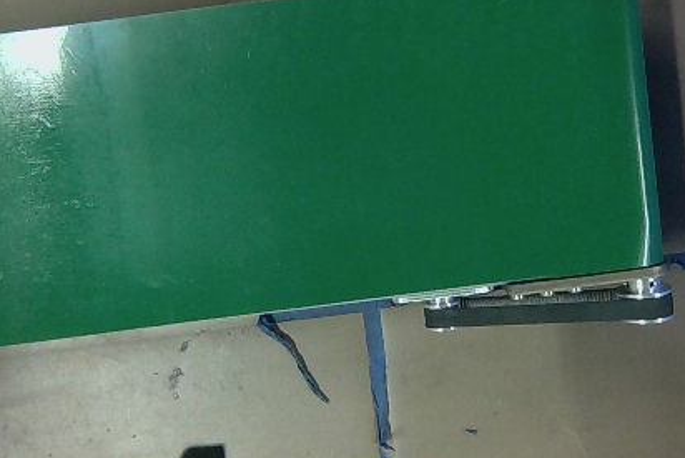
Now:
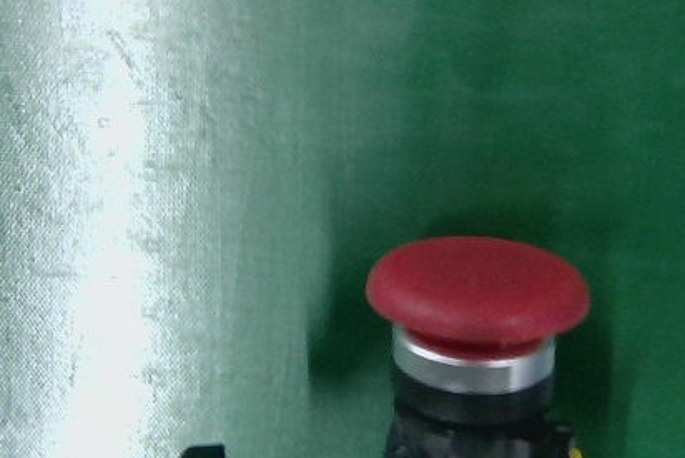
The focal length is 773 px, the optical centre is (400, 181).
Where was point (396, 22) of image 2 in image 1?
[218, 35]
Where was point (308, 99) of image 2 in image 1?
[187, 73]
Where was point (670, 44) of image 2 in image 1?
[326, 24]
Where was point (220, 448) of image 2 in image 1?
on the gripper
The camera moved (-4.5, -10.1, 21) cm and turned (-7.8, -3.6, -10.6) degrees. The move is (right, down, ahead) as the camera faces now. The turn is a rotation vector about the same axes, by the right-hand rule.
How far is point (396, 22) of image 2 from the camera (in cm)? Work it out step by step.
Same point in image 1: (218, 35)
Lens distortion: small
With the camera's turn undone = (218, 35) rotated by (7.8, 3.6, 10.6) degrees = (303, -102)
Shift in y = -102 - 22 = -124 px
Pixels from centre = -102 - 181 = -283 px
Depth = (focal length * move down - pixels from centre * move ahead) / shift = (773 * (-10.1) - (-283) * 21) / (-124) = (-7807.3 - (-5943)) / (-124) = -1864.3 / (-124) = 15.0 cm
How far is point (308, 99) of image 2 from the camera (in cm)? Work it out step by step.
Same point in image 1: (187, 73)
Lens distortion: small
With the camera's turn undone = (187, 73) rotated by (7.8, 3.6, 10.6) degrees = (266, -68)
Shift in y = -68 - 99 = -167 px
Pixels from centre = -68 - 181 = -249 px
Depth = (focal length * move down - pixels from centre * move ahead) / shift = (773 * (-10.1) - (-249) * 21) / (-167) = (-7807.3 - (-5229)) / (-167) = -2578.3 / (-167) = 15.4 cm
